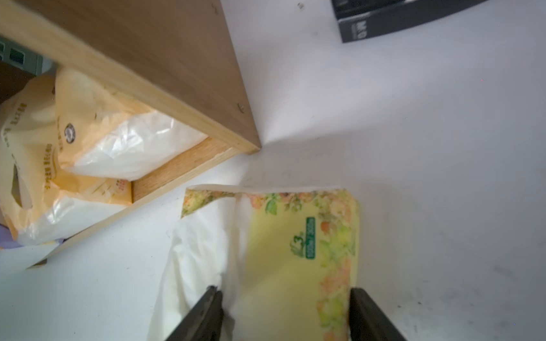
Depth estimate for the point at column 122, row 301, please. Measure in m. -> 0.19 m.
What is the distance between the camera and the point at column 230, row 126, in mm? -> 124 mm.
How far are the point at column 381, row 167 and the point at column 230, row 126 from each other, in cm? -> 9 cm.
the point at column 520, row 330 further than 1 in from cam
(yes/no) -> Yes.
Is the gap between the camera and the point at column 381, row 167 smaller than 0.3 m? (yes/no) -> Yes.
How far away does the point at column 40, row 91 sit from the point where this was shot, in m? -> 0.17 m.
